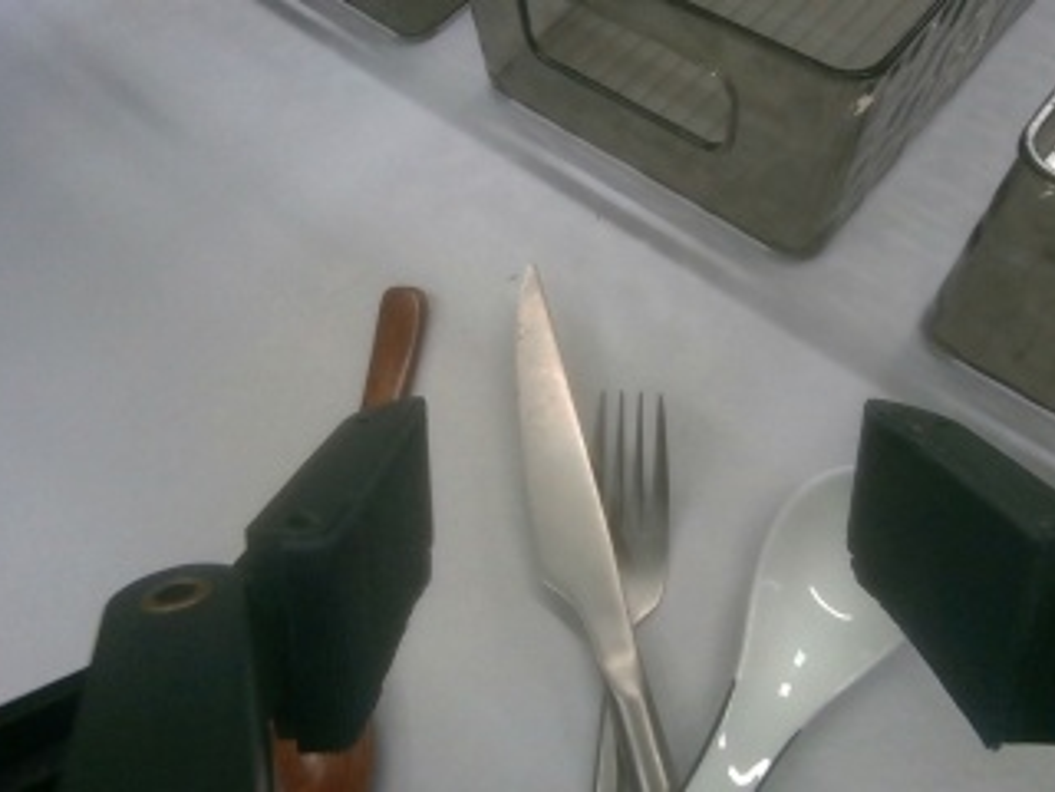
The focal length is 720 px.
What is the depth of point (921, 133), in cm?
25.8
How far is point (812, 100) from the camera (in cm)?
18.1
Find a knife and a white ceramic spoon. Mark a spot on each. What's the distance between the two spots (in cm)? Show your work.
Knife: at (565, 516), depth ~ 19.5 cm
White ceramic spoon: at (822, 635), depth ~ 17.9 cm
Difference in the image plane ~ 7.0 cm
Depth difference = 19.5 - 17.9 = 1.6 cm
Distance = sqrt(difference in the image plane**2 + depth difference**2) = sqrt(7.0**2 + 1.6**2) = 7.2 cm
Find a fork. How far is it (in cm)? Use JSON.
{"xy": [631, 486], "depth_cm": 21.2}
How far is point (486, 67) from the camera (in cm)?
27.8
